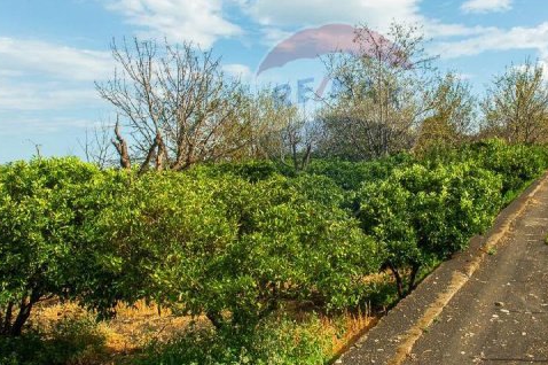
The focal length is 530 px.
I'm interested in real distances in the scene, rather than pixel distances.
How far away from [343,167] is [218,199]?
12160mm

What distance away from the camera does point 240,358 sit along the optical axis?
4573 millimetres

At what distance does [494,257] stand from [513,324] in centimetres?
385

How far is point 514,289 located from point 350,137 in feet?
45.9

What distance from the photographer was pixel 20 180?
20.5ft

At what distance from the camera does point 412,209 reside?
7.85 m

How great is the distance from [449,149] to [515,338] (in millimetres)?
16287

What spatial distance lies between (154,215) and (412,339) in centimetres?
300

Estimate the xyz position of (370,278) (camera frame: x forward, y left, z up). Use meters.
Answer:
(9.38, -1.73, -1.70)

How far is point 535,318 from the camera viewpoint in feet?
20.8

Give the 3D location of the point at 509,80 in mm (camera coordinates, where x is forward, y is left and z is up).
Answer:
(31783, -14838, 6381)

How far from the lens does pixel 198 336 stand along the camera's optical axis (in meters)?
5.55

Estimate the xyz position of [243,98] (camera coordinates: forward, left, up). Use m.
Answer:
(20.81, 1.15, 3.30)

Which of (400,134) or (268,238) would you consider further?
(400,134)

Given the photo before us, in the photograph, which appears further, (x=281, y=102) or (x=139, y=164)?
(x=281, y=102)

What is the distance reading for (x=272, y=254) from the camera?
4653mm

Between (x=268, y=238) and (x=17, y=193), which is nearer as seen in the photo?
(x=268, y=238)

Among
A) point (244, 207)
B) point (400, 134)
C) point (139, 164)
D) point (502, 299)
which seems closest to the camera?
point (244, 207)

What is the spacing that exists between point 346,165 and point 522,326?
11863 millimetres

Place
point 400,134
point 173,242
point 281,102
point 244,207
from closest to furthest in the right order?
point 173,242 → point 244,207 → point 400,134 → point 281,102

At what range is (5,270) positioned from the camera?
18.3 ft

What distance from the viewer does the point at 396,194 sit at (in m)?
7.77

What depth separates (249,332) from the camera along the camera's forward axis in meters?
4.79
